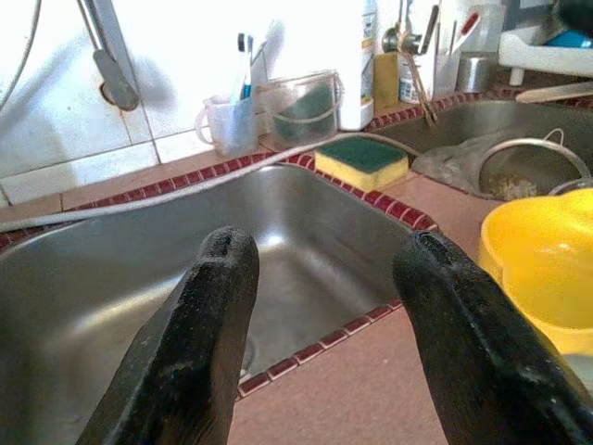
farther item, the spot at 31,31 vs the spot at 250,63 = the spot at 250,63
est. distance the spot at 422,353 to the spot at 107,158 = 52.0 cm
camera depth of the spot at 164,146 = 53.9 cm
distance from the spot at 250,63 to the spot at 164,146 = 17.3 cm
